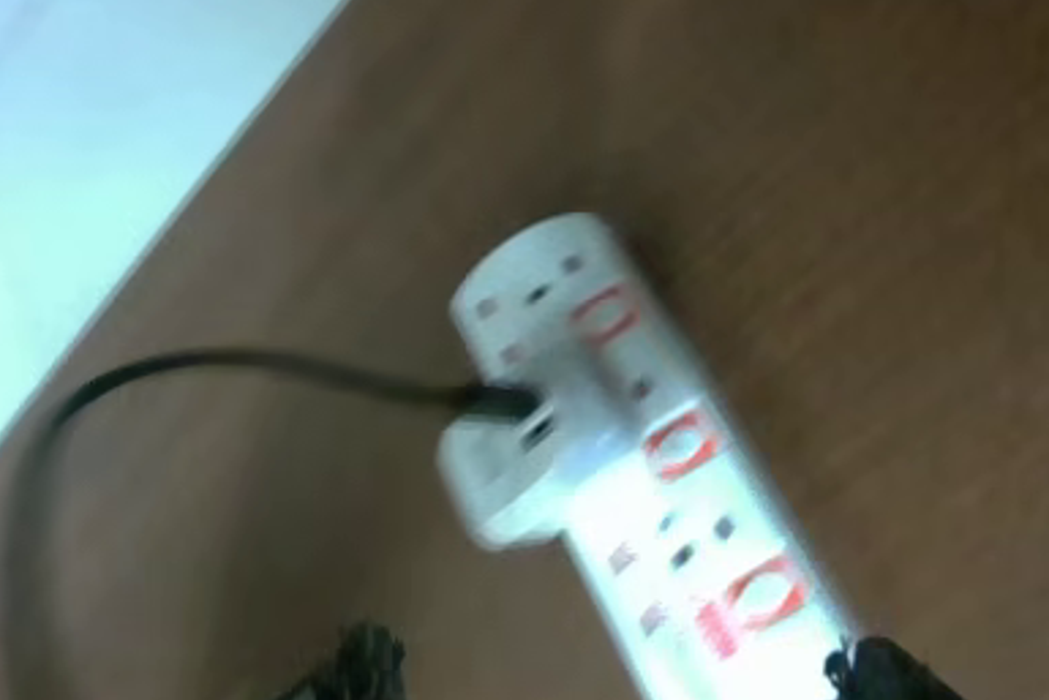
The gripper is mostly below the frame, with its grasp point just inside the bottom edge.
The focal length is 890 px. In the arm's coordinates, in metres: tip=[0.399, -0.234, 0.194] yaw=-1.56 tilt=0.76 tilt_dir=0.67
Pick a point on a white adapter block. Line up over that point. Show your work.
White adapter block: pixel (625, 472)
Where the gripper would land: (966, 553)
Offset right in the picture ≈ -0.101 m
Offset up in the picture ≈ 0.023 m
Picture right, in the arm's axes = (cos(yaw), sin(yaw)) = (cos(-1.56), sin(-1.56)) = (0.011, -1.000)
Picture up, in the arm's axes = (-sin(yaw), cos(yaw)) = (1.000, 0.011)
Move = offset right * picture right + offset up * picture up = -0.101 * (0.011, -1.000) + 0.023 * (1.000, 0.011) = (0.022, 0.101) m
New position = tip + move = (0.399, -0.234) + (0.022, 0.101) = (0.421, -0.133) m
Distance to move = sqrt(0.022^2 + 0.101^2) = 0.103 m
Lined up already (within 0.02 m)? 0.103 >= 0.02, so no
